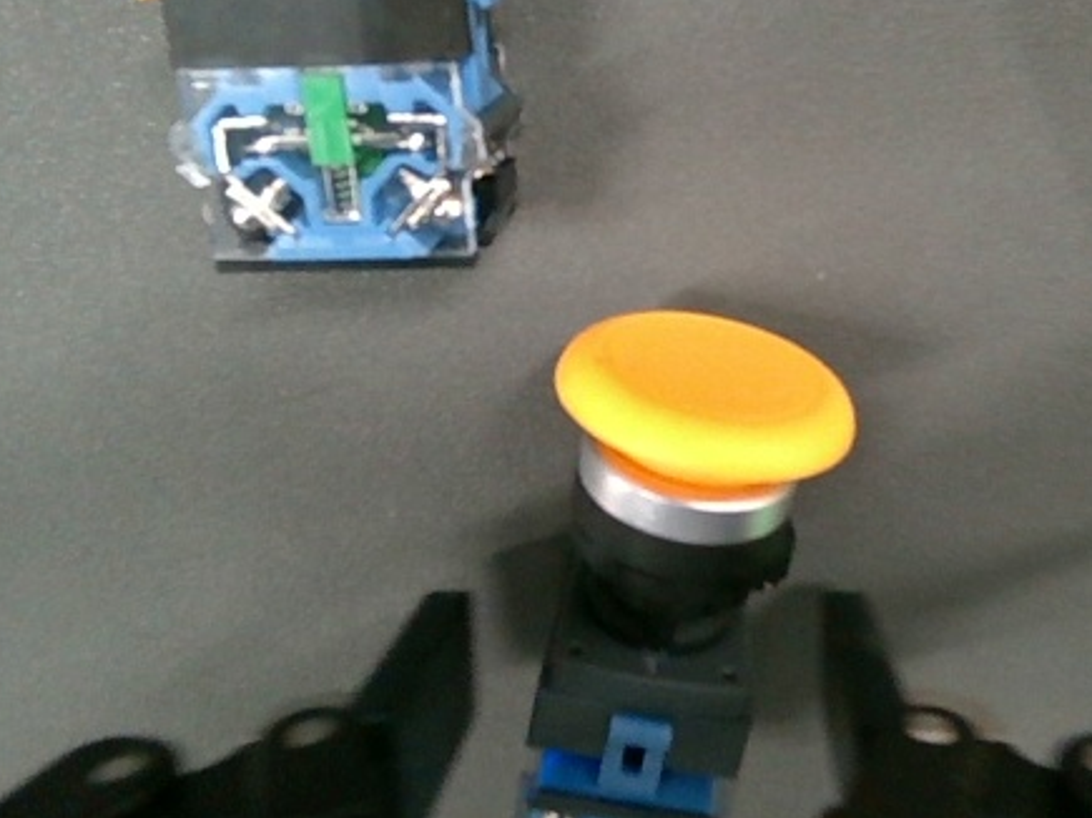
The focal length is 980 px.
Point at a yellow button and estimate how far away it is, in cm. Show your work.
Location: (709, 400)
Endpoints: (558, 364), (852, 438)
Apparent size = √((852 - 558)² + (438 - 364)²) = 303 px
Physical size ≈ 3.9 cm
Depth = focal length · physical size / apparent size = 980 · 3.9 / 303 = 12.6 cm
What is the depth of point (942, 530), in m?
0.162
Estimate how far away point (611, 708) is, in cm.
12.9
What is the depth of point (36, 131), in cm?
14.1
